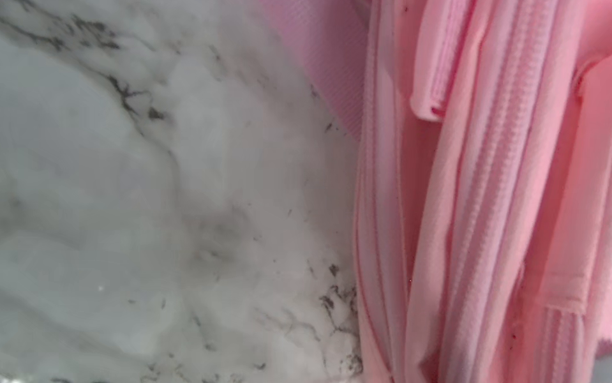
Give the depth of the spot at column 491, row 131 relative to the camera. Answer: 8.6 cm.
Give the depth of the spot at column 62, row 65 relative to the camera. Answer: 11.6 cm.
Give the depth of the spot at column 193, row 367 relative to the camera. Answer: 12.8 cm.
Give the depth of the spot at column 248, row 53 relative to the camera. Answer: 12.8 cm.
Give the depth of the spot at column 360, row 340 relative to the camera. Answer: 13.8 cm.
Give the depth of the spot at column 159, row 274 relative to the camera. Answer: 12.4 cm.
